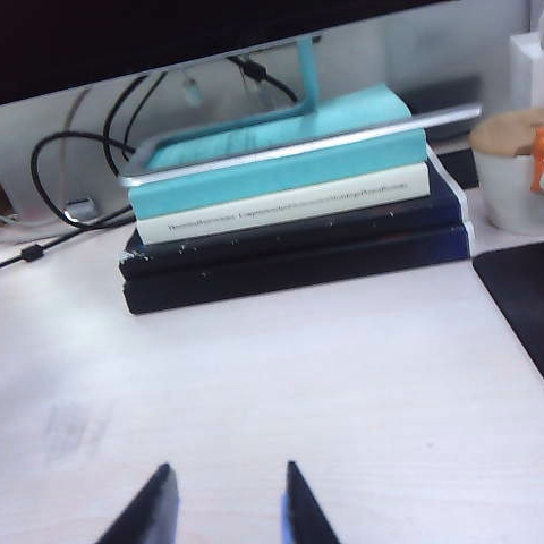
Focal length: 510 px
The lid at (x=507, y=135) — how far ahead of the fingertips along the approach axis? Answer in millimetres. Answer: 350 mm
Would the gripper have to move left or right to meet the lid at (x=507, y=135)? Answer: right
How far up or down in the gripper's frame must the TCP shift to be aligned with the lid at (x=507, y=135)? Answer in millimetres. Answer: down by 42 mm
